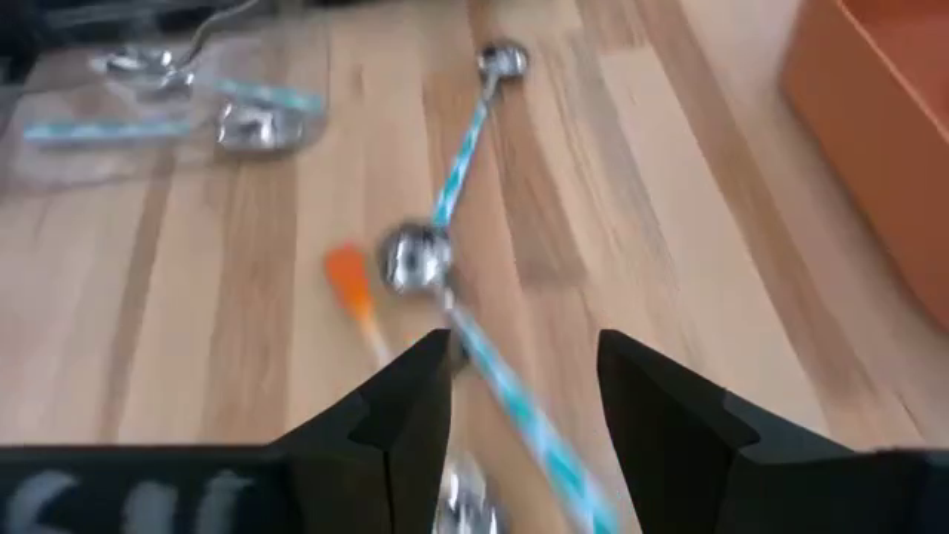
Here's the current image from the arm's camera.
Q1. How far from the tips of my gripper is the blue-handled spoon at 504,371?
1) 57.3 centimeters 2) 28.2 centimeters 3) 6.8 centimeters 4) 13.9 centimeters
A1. 4) 13.9 centimeters

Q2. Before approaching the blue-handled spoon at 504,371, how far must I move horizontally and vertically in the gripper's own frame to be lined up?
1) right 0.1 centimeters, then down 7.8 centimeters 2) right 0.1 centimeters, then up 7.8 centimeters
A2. 1) right 0.1 centimeters, then down 7.8 centimeters

